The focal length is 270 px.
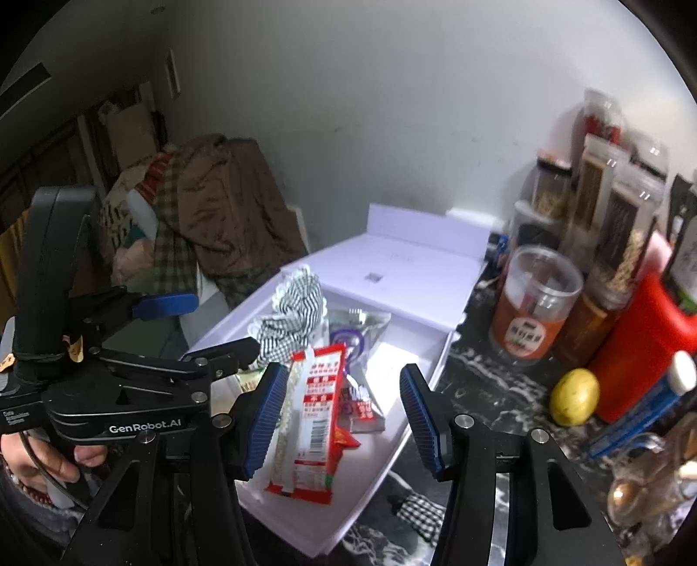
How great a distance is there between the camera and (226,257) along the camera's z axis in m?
0.733

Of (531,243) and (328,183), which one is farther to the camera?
(328,183)

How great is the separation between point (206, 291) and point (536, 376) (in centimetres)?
82.4

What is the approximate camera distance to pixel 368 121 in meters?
0.485

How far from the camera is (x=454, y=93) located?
32.4 cm

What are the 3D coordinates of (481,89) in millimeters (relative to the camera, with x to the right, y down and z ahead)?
(218, -330, 288)

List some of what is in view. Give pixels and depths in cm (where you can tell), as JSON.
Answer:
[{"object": "red snack packet", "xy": [312, 418], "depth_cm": 19.9}, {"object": "desk", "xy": [488, 383], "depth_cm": 24.6}, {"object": "lemon", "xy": [574, 396]}]

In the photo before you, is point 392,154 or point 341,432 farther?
point 392,154

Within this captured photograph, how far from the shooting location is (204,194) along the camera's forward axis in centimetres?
64.1

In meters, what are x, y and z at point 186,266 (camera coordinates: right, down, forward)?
(-0.446, -0.088, 0.663)

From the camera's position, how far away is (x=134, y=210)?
55.5 centimetres

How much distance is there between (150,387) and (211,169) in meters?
0.751

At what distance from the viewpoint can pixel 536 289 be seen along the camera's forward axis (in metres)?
0.199

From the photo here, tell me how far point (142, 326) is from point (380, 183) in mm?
1002

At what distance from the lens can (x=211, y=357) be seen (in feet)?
0.422

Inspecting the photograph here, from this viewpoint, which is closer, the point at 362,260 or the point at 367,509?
the point at 367,509

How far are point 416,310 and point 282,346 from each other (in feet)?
0.445

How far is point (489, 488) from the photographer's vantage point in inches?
1.84
